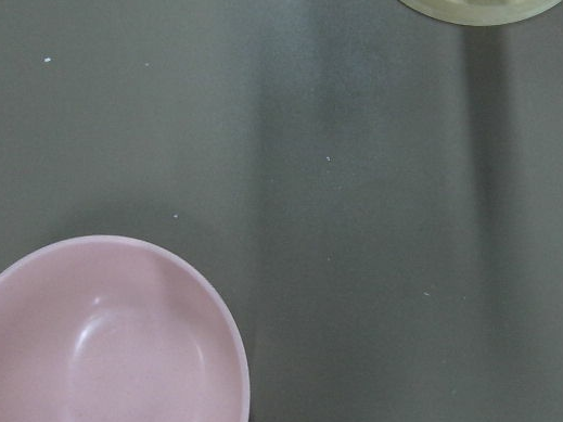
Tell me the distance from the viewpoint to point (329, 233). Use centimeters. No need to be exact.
It's about 28 cm away.
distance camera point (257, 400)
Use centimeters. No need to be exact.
About 26 cm from the camera.
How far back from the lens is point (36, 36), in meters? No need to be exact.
0.32 m.
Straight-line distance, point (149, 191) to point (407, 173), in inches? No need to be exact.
My estimate is 6 in.
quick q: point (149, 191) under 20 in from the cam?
Yes
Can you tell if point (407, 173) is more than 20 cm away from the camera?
Yes
